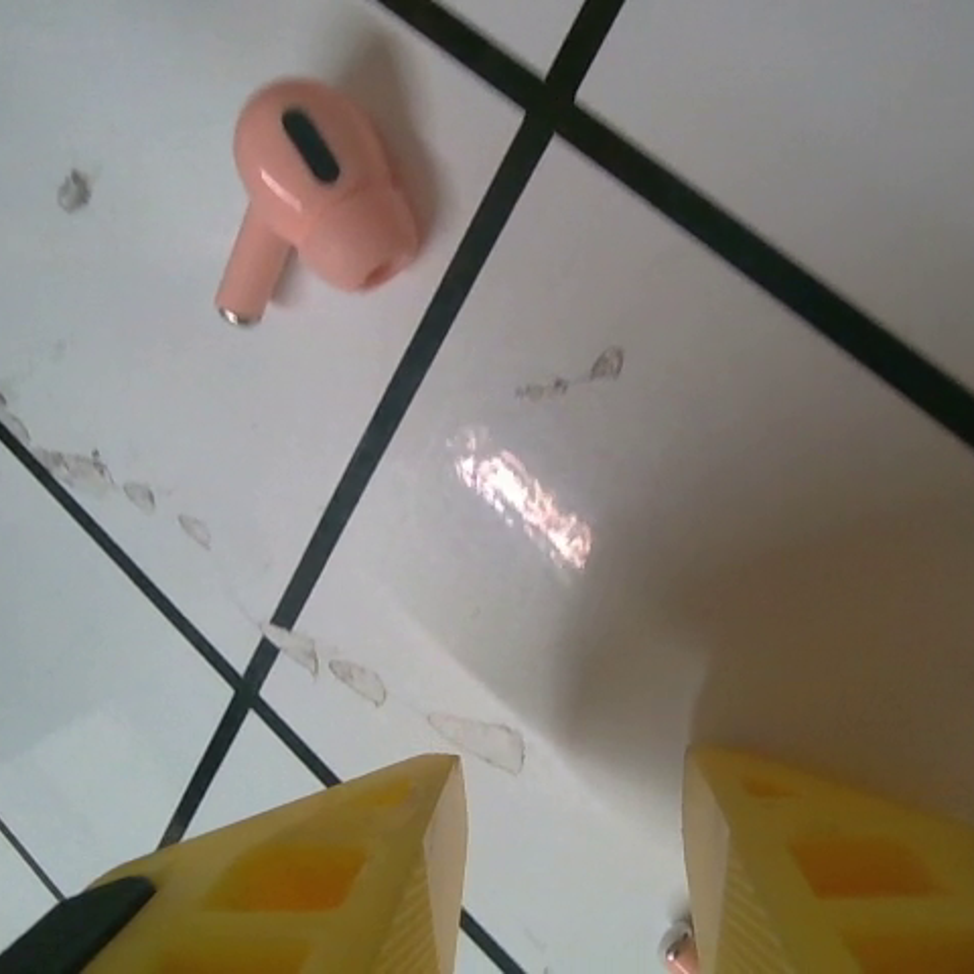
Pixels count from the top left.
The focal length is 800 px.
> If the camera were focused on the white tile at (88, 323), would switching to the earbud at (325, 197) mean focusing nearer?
yes
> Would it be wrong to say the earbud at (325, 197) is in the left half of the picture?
no
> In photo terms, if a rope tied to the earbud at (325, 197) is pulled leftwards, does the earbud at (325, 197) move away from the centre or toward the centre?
away from the centre
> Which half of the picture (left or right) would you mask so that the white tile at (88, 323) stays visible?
right
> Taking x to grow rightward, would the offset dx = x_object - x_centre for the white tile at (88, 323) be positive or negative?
negative
